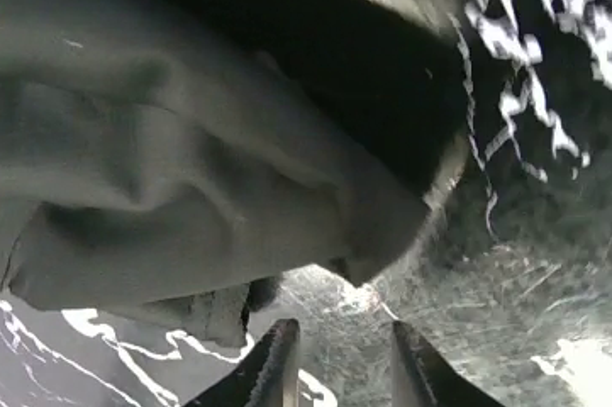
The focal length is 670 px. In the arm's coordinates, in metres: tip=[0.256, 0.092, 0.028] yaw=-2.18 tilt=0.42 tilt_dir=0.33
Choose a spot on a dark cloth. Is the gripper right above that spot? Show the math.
Dark cloth: at (26, 129)
Going straight down, the gripper lands at: (370, 285)
Gap right in the picture ~ -0.063 m
Gap up in the picture ~ 0.046 m
Picture right, in the arm's axes = (cos(yaw), sin(yaw)) = (cos(-2.18), sin(-2.18)) = (-0.572, -0.820)
Picture up, in the arm's axes = (-sin(yaw), cos(yaw)) = (0.820, -0.572)
Move = gap right * picture right + gap up * picture up = -0.063 * (-0.572, -0.820) + 0.046 * (0.820, -0.572) = (0.074, 0.025) m
Goal = tip + move = (0.256, 0.092) + (0.074, 0.025) = (0.330, 0.117) m
Length of the move = sqrt(0.074**2 + 0.025**2) = 0.078 m
Lined up (within 0.02 m)? 0.078 >= 0.02, so no
